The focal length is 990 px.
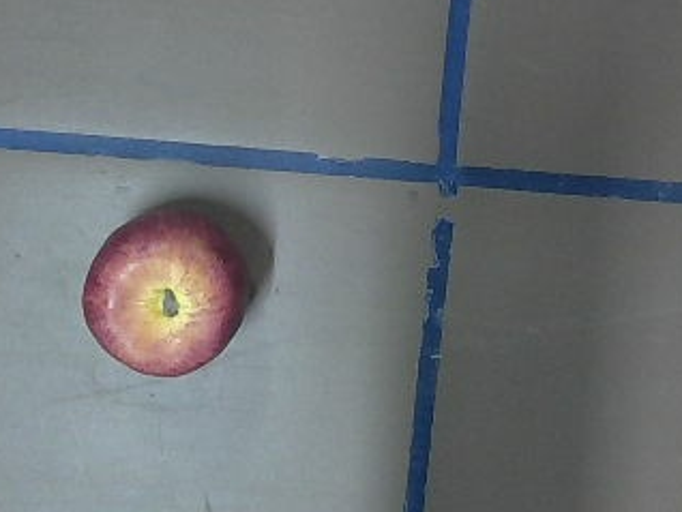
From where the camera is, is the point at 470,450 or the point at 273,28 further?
the point at 470,450

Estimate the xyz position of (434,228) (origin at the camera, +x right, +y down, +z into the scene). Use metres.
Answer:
(0.045, -0.014, 0.487)

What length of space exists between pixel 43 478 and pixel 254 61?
0.781 ft

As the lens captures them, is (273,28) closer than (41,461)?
Yes

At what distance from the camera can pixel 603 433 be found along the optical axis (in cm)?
50.3

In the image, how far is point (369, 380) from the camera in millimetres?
499

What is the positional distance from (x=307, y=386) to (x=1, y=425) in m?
0.158

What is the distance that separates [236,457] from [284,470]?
2.5 centimetres

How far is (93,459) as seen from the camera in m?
0.506

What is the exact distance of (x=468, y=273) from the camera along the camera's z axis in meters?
0.490

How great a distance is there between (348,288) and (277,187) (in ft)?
0.199

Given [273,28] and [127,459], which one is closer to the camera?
[273,28]

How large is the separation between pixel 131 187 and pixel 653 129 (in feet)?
0.827

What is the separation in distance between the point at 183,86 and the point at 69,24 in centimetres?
6.2

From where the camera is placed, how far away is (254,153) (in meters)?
0.481

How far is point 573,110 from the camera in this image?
0.477 m

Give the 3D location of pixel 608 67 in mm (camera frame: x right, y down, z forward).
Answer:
(126, -89, 474)

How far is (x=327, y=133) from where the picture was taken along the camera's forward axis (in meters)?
0.479

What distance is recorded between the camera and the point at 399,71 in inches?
18.68

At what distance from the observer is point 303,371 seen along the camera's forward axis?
19.62 inches

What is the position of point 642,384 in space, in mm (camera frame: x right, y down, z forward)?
(149, 64, 499)
